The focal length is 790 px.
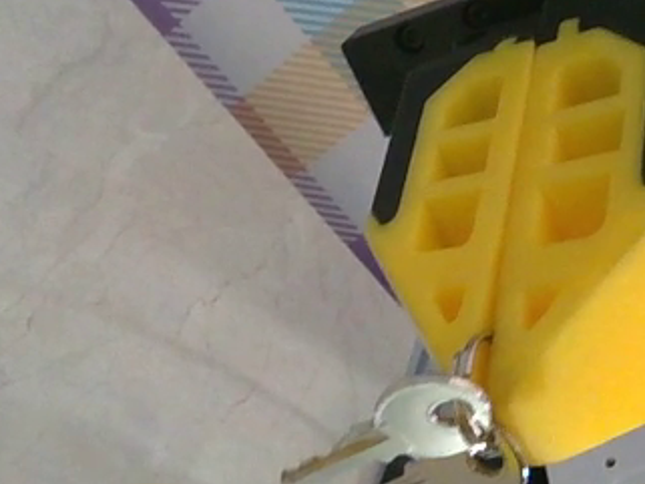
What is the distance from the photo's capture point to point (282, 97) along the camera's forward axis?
74.6 centimetres

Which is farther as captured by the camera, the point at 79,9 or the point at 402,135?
the point at 79,9

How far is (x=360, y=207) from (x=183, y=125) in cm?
20.9

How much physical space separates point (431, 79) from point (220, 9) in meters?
0.624

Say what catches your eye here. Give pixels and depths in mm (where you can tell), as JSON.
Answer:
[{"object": "key", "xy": [414, 422], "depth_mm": 101}, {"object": "thin metal ring", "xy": [475, 420]}]

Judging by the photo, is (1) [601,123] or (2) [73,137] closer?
(1) [601,123]

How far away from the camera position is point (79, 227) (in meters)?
0.500

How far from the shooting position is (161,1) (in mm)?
736

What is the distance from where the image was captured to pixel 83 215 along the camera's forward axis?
0.508 m

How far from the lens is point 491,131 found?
12.0 cm

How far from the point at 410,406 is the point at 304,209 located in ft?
1.977

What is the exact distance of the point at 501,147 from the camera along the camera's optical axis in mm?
116

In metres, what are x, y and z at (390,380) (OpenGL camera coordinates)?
(0.058, -0.116, -0.660)

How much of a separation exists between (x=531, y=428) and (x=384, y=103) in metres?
0.091

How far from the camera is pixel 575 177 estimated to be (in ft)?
0.343

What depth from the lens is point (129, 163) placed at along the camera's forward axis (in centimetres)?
56.6

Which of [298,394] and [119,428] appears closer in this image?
[119,428]

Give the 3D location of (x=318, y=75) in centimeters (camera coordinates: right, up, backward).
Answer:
(-0.2, 15.3, -72.5)
